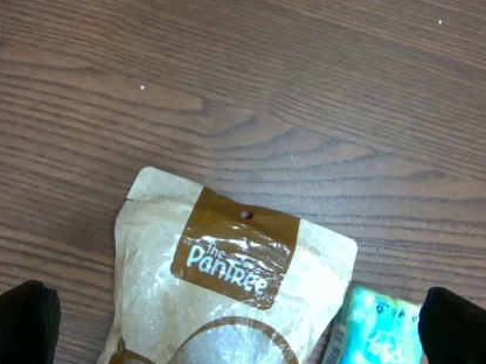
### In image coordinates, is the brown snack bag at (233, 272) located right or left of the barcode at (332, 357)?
left

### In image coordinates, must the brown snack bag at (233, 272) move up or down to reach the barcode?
down

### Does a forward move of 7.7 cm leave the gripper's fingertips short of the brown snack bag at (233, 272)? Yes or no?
Yes.

